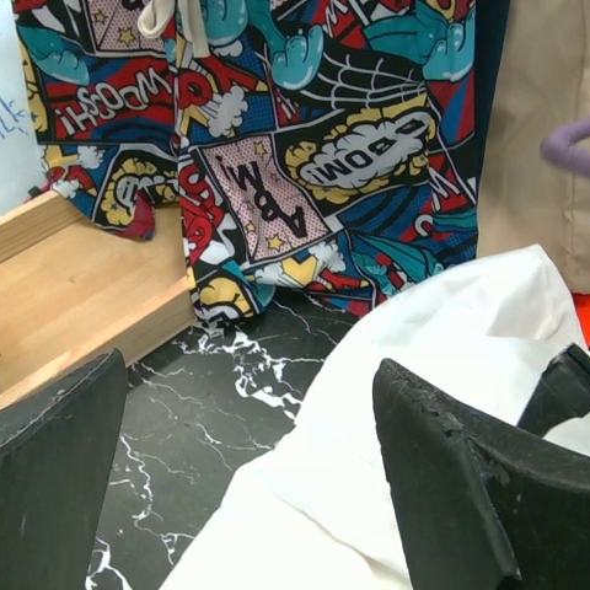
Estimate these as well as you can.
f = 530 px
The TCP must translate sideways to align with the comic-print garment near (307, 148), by 5 cm right.
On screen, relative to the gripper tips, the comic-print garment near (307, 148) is higher.
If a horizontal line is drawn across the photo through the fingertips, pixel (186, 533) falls below it.
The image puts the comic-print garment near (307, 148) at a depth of 49 cm.
